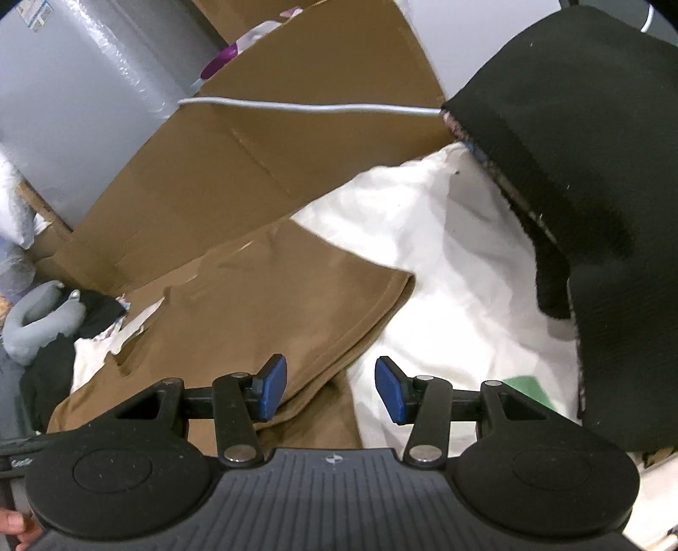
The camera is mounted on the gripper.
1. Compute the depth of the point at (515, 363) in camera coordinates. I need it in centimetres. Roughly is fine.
15 centimetres
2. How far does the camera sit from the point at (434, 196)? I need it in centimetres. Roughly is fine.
25 centimetres
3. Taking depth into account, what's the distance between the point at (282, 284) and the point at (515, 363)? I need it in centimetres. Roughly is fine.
21 centimetres
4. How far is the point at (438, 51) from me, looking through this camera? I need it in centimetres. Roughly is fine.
26 centimetres
